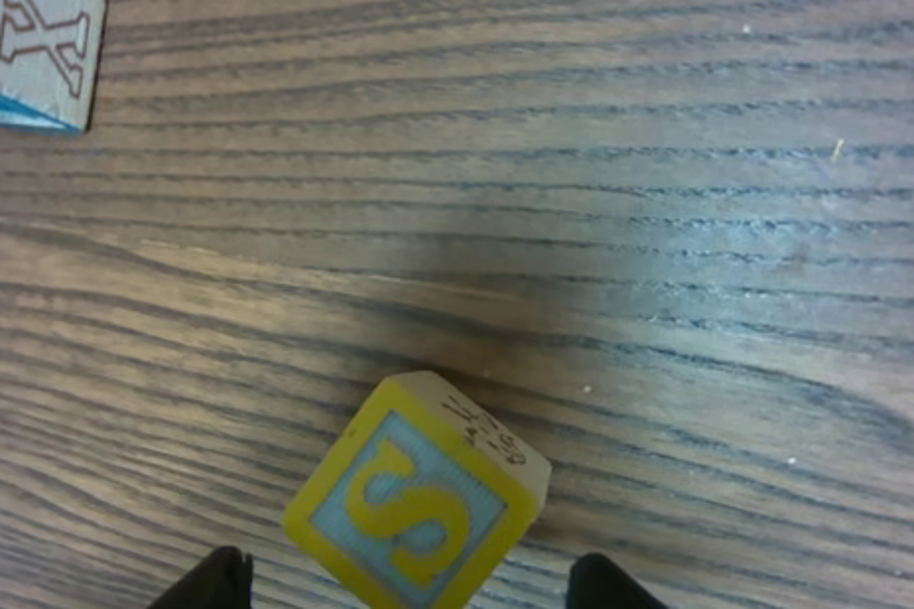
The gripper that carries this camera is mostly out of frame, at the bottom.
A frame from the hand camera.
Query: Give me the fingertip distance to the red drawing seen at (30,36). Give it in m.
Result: About 0.123m
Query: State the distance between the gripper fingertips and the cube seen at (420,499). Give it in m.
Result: About 0.016m
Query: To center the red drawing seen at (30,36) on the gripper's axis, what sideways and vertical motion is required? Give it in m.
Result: Left by 0.075m, then up by 0.075m
